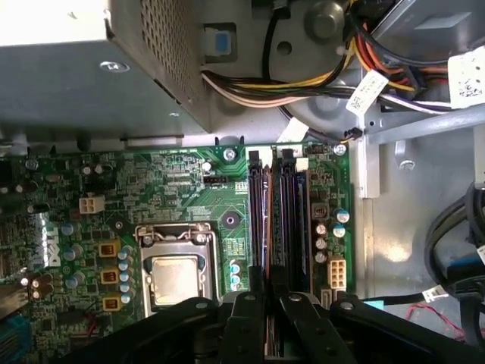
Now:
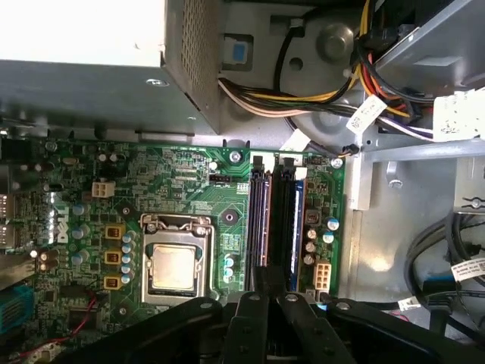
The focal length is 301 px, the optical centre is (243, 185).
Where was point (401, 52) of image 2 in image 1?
[400, 15]
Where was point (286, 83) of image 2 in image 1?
[276, 69]
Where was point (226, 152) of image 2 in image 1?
[220, 150]
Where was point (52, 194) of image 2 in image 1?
[39, 215]
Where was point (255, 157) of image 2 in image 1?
[250, 152]
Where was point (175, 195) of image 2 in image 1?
[169, 202]
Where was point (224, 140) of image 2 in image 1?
[216, 138]
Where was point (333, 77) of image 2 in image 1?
[325, 59]
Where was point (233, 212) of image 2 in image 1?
[233, 215]
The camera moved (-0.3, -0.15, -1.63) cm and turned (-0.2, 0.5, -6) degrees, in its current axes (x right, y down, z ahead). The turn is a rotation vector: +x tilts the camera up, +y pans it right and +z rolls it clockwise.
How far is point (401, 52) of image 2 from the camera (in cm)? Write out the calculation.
Match in image 1: (400, 15)
Lens distortion: small
With the camera's turn undone = (400, 15) rotated by (0.2, -0.5, 6) degrees = (414, 32)
Shift in y = 32 - 52 = -20 px
Pixels from centre = 32 - 185 = -153 px
Depth = (focal length · move down - pixels from centre · move ahead) / shift = (301 · (-0.15) - (-153) · (-1.63)) / (-20) = (-45.15 - 249.39) / (-20) = -294.54 / (-20) = 14.7 cm
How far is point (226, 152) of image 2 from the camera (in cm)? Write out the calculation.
Match in image 1: (220, 150)
Lens distortion: small
With the camera's turn undone = (220, 150) rotated by (0.2, -0.5, 6) degrees = (221, 147)
Shift in x = 221 - 226 = -5 px, too small to triangulate
Depth ≈ 21.4 cm
